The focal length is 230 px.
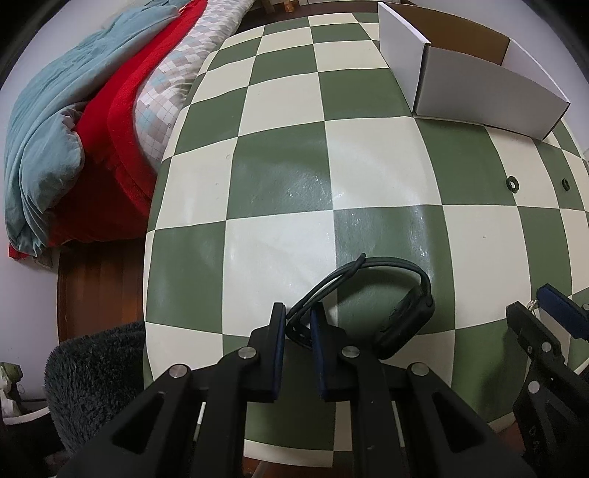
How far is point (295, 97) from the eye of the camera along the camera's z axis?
6.76 inches

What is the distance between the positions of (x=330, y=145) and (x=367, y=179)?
0.039 m

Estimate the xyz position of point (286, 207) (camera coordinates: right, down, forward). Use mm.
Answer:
(-7, -28, 147)

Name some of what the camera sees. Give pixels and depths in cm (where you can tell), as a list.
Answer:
- black watch (405, 326): 8.6 cm
- bed (110, 110)

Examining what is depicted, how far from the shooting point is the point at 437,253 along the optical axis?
119mm

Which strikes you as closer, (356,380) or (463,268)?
(356,380)

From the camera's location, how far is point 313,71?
17.8 centimetres

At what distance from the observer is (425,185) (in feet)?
0.425

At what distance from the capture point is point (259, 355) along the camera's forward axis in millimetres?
72

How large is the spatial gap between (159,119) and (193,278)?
246 mm

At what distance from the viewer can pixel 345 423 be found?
0.350 ft

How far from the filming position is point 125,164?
0.862ft

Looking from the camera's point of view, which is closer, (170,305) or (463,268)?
(463,268)

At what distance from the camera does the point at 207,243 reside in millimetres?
155

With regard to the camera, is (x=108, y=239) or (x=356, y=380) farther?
(x=108, y=239)

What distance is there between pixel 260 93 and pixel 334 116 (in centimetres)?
8.7

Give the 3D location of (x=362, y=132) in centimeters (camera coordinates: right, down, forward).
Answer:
(5.0, -8.8, 14.8)

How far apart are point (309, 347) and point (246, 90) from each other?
24.1cm
